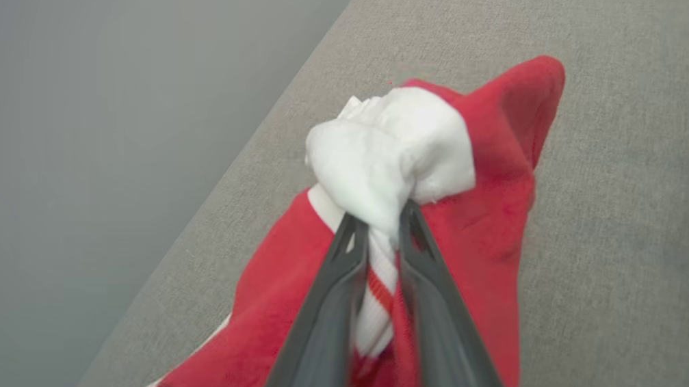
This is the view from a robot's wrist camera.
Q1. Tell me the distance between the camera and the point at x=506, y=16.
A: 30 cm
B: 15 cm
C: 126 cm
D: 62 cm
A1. A

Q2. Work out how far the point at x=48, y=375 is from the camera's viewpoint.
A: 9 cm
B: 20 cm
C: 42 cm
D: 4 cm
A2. C

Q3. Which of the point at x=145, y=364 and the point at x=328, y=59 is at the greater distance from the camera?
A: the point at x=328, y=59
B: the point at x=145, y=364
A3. A

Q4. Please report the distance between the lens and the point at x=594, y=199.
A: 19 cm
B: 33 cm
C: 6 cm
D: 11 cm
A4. A

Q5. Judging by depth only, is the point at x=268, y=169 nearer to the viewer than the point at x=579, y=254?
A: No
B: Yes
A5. A

